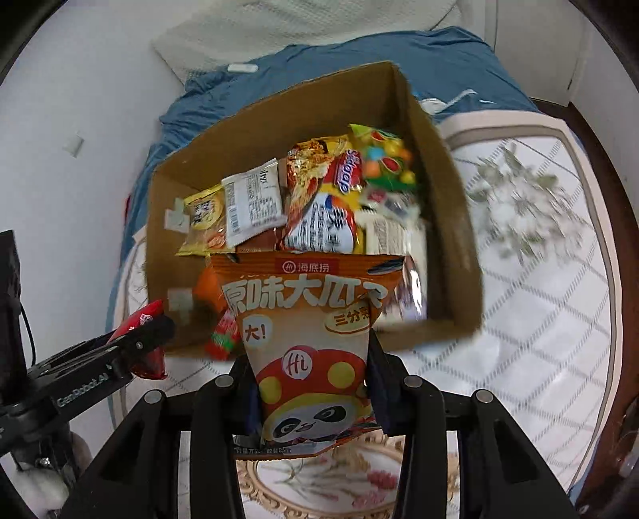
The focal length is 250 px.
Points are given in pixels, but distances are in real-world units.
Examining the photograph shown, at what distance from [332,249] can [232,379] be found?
0.18 meters

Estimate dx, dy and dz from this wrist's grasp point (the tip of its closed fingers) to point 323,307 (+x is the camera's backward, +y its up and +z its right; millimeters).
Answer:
(37, 23, 1)

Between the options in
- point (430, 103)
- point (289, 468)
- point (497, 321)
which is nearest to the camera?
point (497, 321)

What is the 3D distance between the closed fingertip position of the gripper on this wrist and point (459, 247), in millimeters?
125

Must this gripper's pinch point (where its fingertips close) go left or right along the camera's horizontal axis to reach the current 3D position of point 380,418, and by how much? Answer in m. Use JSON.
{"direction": "right", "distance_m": 0.021}

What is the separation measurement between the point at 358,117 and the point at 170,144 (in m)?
0.85

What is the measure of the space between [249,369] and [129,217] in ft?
3.01

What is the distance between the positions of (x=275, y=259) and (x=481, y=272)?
0.13 metres

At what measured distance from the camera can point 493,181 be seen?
0.21m

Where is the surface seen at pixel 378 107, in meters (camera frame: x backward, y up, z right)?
(-0.226, 0.179, 0.067)

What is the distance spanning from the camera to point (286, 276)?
0.290 ft

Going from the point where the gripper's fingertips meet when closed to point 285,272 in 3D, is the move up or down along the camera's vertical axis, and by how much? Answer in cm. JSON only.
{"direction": "up", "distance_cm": 3.6}

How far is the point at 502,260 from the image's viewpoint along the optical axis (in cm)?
20.6

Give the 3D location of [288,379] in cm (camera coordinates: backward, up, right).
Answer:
(-8.6, -4.1, -1.1)

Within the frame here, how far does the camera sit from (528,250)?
0.19m

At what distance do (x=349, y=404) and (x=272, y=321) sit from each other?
0.05 meters

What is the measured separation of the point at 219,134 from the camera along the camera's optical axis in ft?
0.78

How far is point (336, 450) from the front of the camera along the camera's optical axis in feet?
0.80

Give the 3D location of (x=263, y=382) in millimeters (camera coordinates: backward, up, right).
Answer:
(-84, -42, -20)

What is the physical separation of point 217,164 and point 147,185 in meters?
0.67

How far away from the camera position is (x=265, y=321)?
8.7 cm

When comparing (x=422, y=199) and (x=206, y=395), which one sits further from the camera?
(x=422, y=199)

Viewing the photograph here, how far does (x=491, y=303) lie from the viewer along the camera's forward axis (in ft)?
0.67

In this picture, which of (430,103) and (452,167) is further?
(430,103)

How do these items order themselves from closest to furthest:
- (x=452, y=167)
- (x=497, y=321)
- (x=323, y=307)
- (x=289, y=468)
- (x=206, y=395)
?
(x=206, y=395)
(x=323, y=307)
(x=452, y=167)
(x=497, y=321)
(x=289, y=468)

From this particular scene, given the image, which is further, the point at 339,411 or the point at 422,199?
the point at 422,199

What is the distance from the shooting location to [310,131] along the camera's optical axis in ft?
0.85
